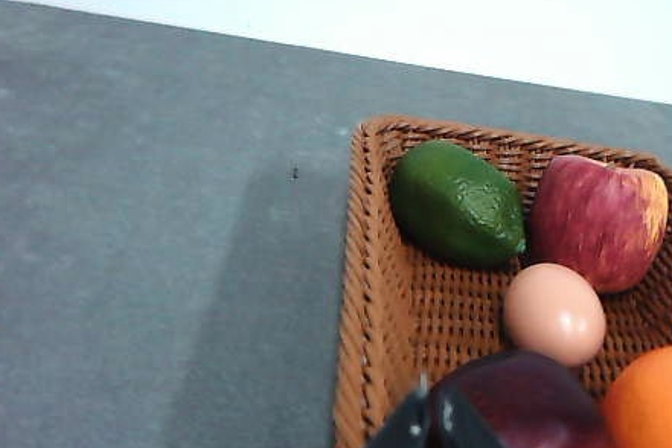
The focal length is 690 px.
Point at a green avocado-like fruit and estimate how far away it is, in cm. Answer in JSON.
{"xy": [459, 200], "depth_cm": 35.7}
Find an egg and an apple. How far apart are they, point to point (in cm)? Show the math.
Egg: at (553, 313), depth ≈ 30.1 cm
Apple: at (599, 220), depth ≈ 34.4 cm
Offset across the image ≈ 5.1 cm
Depth offset = 34.4 - 30.1 = 4.3 cm
Straight-line distance = sqrt(offset across the image^2 + depth offset^2) = sqrt(5.1^2 + 4.3^2) = 6.7 cm
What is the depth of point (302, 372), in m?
0.305
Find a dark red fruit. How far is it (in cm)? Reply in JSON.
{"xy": [541, 427], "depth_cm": 20.7}
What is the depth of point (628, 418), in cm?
23.7
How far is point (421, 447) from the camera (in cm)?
10.3
